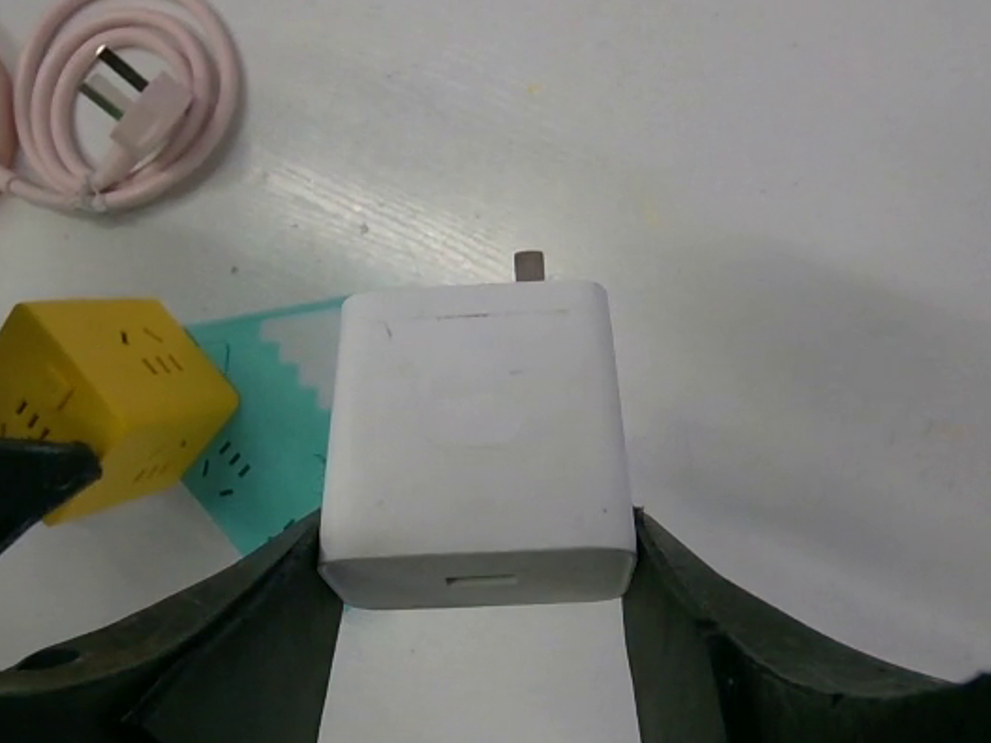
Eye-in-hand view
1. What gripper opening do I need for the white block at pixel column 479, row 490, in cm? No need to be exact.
5 cm
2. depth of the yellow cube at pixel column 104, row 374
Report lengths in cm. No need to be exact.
25 cm
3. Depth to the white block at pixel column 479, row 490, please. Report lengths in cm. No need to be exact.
13 cm
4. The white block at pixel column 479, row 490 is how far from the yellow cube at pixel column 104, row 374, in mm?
181 mm
